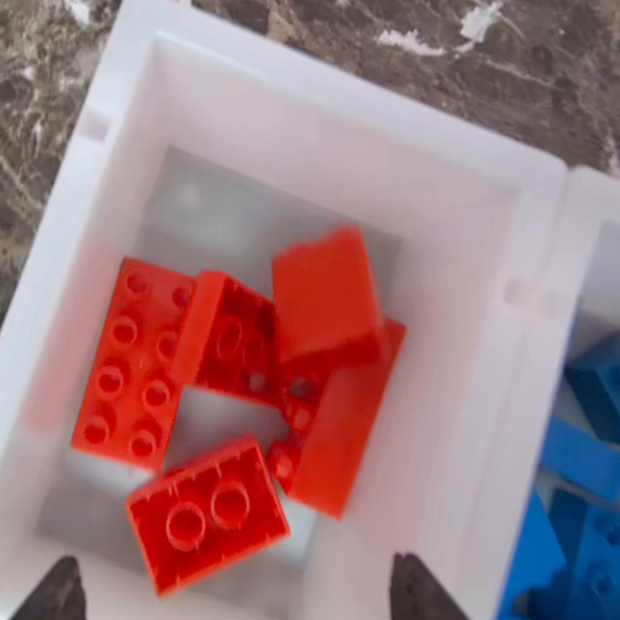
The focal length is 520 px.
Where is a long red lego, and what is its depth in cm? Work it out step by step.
Pixel: (206, 515)
Edges: (140, 545), (273, 483)
Apparent size = √((273 - 140)² + (545 - 483)²) = 147 px
True size ≈ 4.8 cm
Distance = focal length · true size / apparent size = 520 · 4.8 / 147 = 17.0 cm
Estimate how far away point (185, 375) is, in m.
0.150
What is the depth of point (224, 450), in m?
0.178
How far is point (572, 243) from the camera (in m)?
0.132
